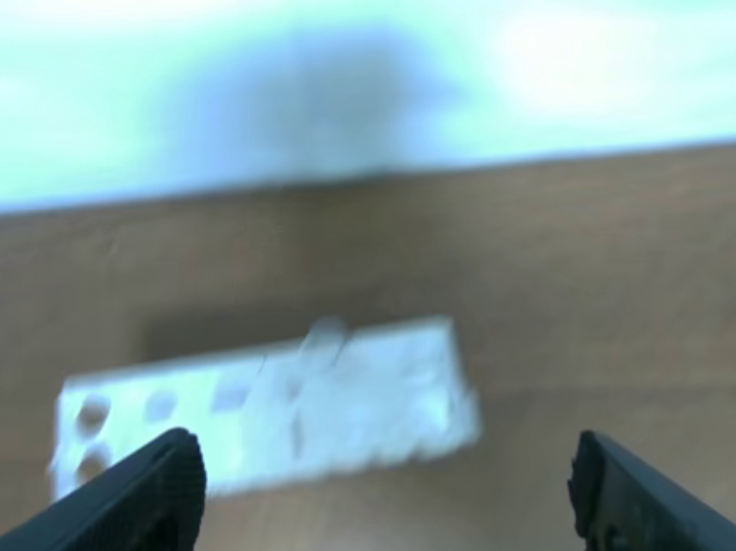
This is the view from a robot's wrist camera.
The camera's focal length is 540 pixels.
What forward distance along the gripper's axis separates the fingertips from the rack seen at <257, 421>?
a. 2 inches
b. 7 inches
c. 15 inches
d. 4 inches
d
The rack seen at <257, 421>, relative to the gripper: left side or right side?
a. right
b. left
b
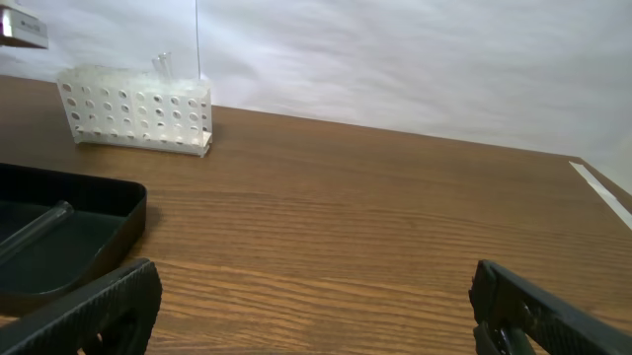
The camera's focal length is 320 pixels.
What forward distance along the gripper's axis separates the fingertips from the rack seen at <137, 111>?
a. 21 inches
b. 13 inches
b
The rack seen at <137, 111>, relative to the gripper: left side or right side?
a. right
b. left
b
